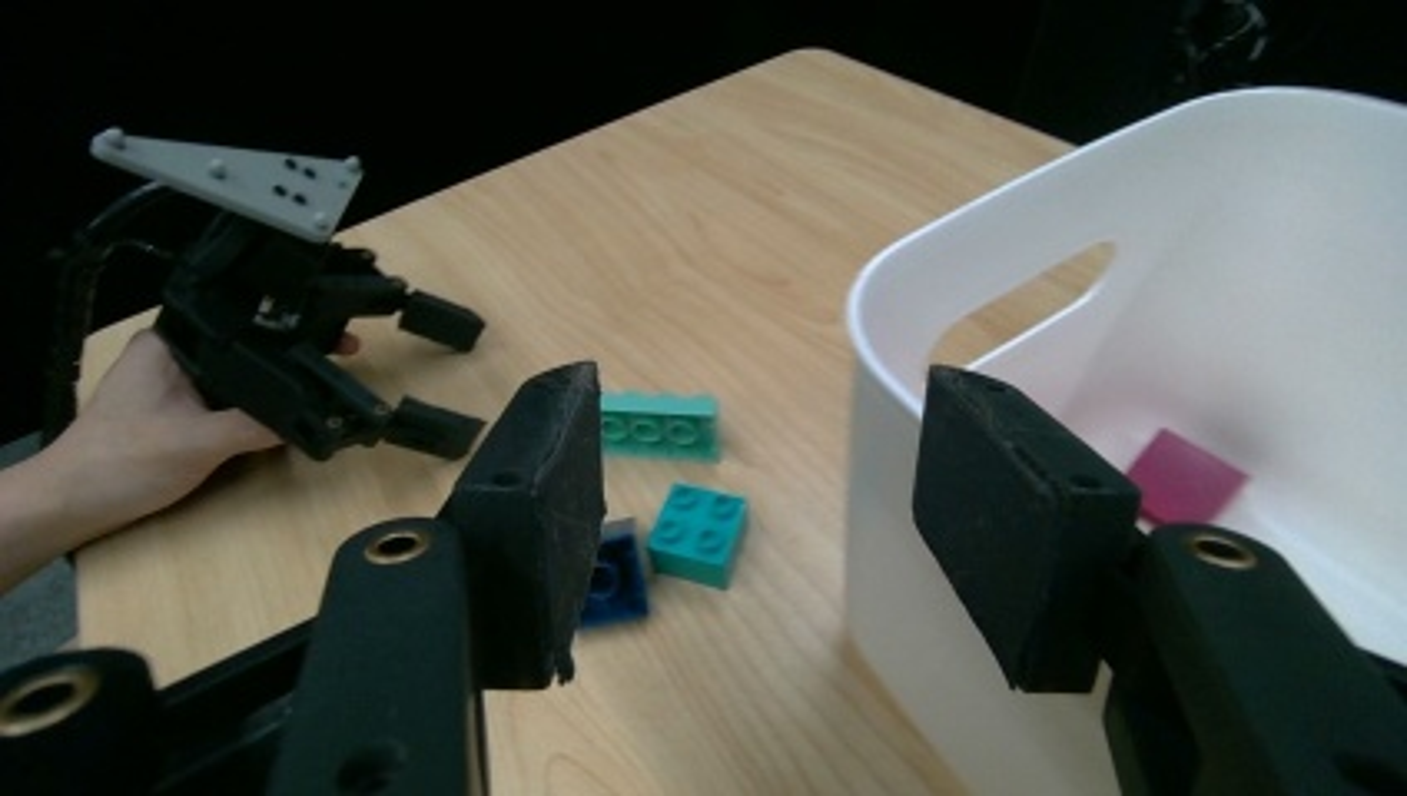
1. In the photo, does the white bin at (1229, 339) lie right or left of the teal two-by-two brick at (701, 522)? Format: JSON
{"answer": "right"}
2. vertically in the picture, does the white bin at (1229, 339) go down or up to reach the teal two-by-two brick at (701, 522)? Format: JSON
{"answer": "down"}
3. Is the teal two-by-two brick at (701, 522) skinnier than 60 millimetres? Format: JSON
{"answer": true}
